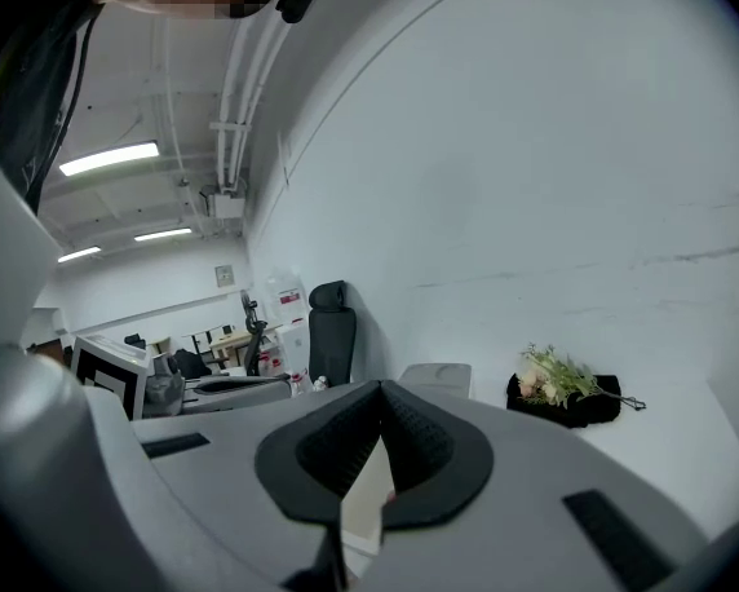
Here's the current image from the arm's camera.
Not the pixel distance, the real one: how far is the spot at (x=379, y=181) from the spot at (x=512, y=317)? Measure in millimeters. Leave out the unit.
731
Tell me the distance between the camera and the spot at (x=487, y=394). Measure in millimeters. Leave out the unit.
581
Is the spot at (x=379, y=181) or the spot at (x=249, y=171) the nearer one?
spot at (x=379, y=181)
